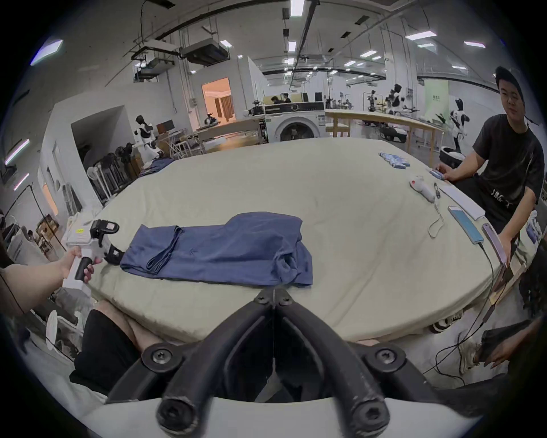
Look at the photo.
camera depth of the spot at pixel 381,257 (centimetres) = 26.0
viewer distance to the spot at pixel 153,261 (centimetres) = 29.7
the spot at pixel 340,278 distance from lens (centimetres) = 24.6
